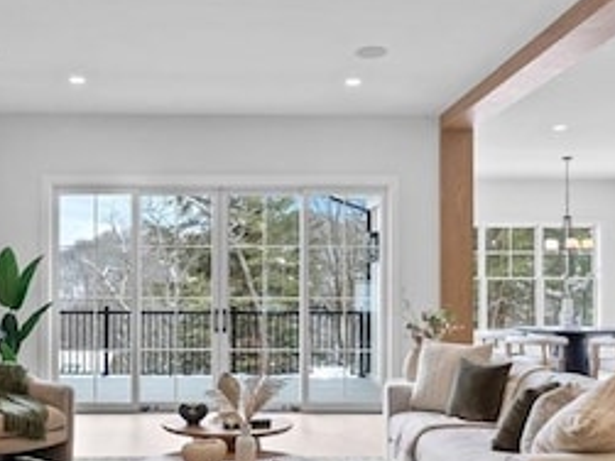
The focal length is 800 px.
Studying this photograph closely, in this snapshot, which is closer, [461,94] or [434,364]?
[434,364]

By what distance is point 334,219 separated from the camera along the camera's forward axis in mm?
7914

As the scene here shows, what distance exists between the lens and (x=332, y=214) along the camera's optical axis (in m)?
7.91

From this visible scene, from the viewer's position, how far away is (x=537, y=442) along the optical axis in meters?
3.19

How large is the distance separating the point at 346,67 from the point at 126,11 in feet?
6.22

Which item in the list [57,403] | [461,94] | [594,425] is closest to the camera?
[594,425]

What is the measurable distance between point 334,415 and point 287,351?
766 mm

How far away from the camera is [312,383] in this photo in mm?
7790

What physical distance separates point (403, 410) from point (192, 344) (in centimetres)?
305

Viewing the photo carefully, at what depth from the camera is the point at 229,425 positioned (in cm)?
401

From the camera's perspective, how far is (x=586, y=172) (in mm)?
11372

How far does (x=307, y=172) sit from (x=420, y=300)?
1.64m

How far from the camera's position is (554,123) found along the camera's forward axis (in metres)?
8.35

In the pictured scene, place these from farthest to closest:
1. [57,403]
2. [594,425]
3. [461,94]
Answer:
1. [461,94]
2. [57,403]
3. [594,425]

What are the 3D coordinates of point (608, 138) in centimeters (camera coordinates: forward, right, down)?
(915, 326, -97)

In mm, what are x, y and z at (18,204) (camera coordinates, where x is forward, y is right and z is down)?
(7461, -2772, -239)

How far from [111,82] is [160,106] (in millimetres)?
874

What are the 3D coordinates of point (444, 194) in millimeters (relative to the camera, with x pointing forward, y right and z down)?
(7774, 1281, -314)

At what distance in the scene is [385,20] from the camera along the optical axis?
525 cm

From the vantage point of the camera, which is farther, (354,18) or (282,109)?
(282,109)

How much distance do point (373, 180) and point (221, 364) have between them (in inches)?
90.7

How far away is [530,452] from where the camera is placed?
324 cm

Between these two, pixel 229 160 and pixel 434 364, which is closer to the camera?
pixel 434 364
